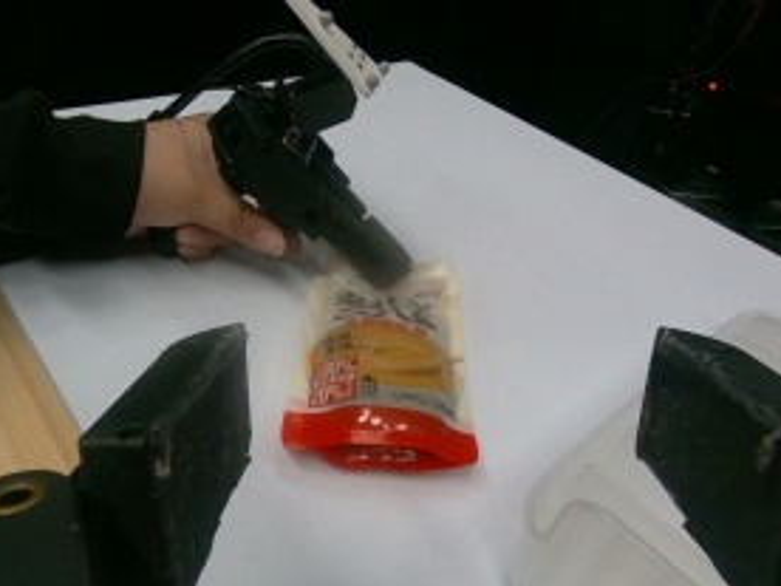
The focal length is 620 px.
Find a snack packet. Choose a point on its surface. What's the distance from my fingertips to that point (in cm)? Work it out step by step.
Where the fingertips would meet: at (432, 375), depth ~ 11.2 cm
Snack packet: at (377, 394), depth ~ 29.1 cm
Forward = object depth - fingertip depth = 29.1 - 11.2 = 17.9 cm
Right of the fingertips ~ -1.2 cm
Down from the fingertips ~ 2.0 cm
Straight-line distance = sqrt(forward**2 + right**2 + down**2) = sqrt(17.9**2 + (-1.2)**2 + 2.0**2) = 18.1 cm
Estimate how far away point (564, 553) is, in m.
0.194
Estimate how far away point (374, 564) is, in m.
0.249
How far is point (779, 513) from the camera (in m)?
0.071
